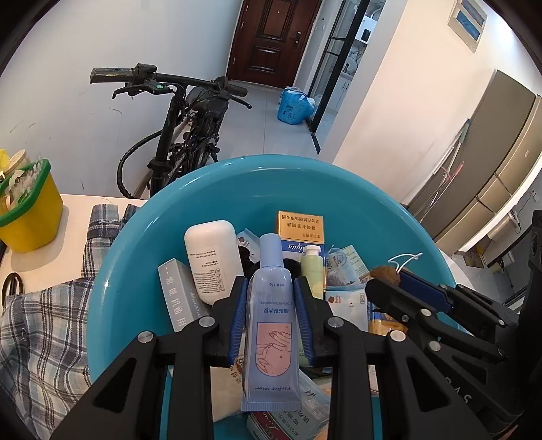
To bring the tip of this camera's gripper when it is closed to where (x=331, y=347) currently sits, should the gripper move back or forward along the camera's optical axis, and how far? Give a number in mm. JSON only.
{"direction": "back", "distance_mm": 63}

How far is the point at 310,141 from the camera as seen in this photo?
205.4 centimetres

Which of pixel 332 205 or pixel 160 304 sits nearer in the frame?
pixel 160 304

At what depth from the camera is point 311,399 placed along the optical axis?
0.305ft

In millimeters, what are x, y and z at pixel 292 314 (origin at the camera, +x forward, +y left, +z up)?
(108, -12, -48)

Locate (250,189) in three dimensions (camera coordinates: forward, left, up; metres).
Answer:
(0.204, 0.020, 0.039)

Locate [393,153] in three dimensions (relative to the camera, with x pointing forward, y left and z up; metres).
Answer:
(1.272, -0.907, 0.558)

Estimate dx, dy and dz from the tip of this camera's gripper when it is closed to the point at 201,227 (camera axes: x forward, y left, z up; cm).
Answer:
(1.0, 4.8, 3.6)

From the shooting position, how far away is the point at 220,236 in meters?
0.14

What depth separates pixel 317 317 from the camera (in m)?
0.08

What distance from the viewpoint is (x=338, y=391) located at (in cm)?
4.5

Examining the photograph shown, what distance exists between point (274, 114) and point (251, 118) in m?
0.36

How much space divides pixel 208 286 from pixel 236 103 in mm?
2773

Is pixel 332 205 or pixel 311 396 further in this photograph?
pixel 332 205

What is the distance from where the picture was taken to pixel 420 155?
49.24 inches

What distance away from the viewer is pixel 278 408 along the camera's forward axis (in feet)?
0.26

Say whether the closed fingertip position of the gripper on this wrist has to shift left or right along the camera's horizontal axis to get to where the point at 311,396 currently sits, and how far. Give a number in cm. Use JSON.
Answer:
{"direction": "right", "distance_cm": 2.5}

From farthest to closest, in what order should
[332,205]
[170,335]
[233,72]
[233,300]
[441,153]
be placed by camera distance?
[233,72], [441,153], [332,205], [233,300], [170,335]

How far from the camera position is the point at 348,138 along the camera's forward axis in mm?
1229

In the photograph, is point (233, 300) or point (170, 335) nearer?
point (170, 335)

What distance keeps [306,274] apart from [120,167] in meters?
0.61

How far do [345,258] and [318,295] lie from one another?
0.228ft

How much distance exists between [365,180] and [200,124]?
2.909ft

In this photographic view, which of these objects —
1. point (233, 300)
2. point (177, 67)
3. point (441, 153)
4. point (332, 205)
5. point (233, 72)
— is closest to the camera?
point (233, 300)

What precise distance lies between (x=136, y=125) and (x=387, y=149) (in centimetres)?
162.5

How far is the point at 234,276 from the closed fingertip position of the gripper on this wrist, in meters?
0.03

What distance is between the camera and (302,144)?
1.96 meters
